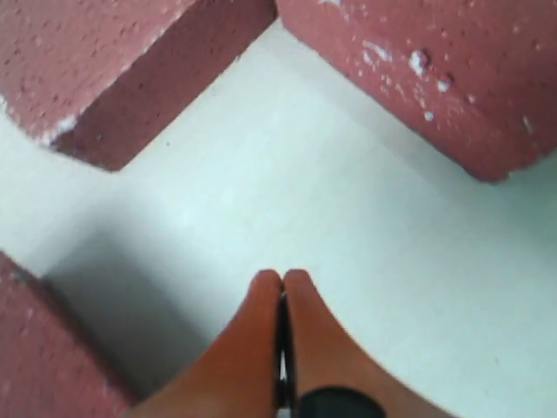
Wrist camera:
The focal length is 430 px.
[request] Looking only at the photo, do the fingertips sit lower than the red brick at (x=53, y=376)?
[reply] no
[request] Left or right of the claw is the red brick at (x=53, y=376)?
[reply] left
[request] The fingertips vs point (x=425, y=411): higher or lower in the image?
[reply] higher
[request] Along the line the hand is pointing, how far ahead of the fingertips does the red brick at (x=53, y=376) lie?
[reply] 1.0 cm
